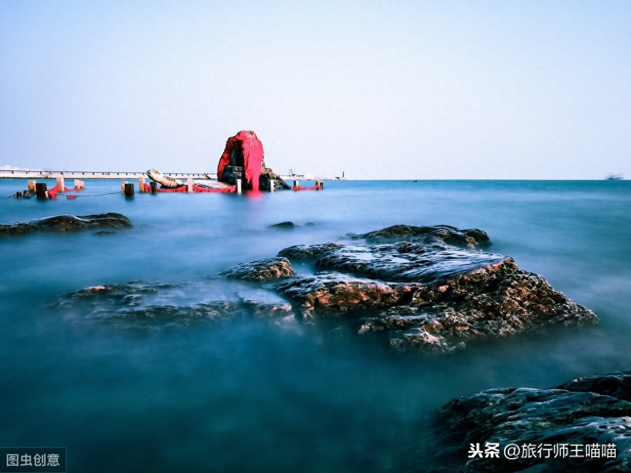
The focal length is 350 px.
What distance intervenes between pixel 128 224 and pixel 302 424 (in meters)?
11.3

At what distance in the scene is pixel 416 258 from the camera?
613 centimetres

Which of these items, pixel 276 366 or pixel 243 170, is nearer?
pixel 276 366

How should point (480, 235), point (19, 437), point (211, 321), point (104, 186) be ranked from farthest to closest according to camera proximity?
1. point (104, 186)
2. point (480, 235)
3. point (211, 321)
4. point (19, 437)

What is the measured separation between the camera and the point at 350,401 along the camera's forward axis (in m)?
3.07

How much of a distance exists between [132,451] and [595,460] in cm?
282

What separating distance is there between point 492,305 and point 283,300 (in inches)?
108

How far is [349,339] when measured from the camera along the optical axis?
4000 millimetres

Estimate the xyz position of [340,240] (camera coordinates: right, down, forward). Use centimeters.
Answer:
(76, 11, 1041)

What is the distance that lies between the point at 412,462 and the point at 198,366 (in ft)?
7.26

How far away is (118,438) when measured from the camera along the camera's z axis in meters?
2.62

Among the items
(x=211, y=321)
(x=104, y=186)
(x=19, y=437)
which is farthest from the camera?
(x=104, y=186)

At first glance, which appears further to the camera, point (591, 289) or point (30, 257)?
point (30, 257)

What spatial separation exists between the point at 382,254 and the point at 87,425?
5.32 m

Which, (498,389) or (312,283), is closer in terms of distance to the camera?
(498,389)

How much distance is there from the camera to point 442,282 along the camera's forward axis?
4.68m

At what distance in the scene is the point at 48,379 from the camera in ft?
10.8

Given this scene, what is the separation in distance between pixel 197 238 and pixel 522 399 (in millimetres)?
10340

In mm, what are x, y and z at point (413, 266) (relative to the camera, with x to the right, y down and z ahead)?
(1596, 490, 5642)

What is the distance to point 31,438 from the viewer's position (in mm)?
2619

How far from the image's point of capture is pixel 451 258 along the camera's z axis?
228 inches

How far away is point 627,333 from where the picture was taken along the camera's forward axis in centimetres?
448

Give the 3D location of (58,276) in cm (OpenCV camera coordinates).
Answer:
(-488, 76, 656)
